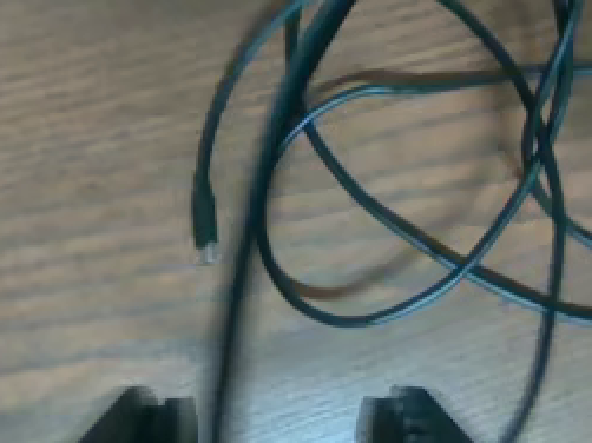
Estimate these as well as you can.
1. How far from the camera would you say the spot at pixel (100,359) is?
Close to 12.0 inches.
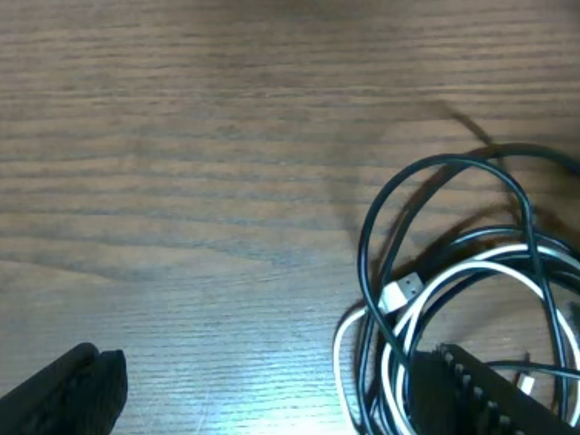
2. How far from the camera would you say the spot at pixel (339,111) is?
Close to 10.9 inches.
